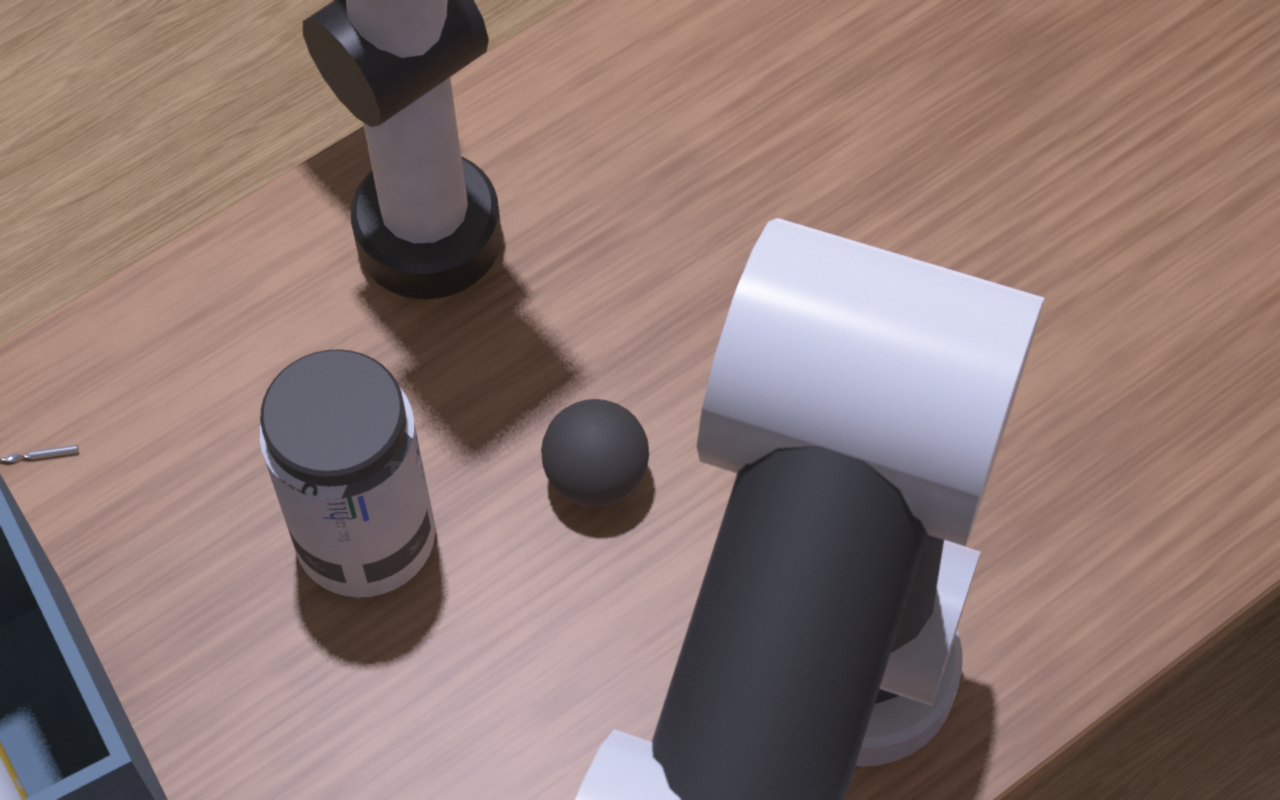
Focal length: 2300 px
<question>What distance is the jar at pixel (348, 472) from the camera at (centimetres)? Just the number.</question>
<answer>107.6</answer>
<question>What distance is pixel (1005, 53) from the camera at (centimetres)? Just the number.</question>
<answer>136.1</answer>
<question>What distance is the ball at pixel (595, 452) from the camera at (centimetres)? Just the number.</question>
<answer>117.7</answer>
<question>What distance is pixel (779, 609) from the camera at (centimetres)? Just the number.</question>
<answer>64.4</answer>
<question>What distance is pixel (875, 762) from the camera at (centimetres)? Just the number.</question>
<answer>114.4</answer>
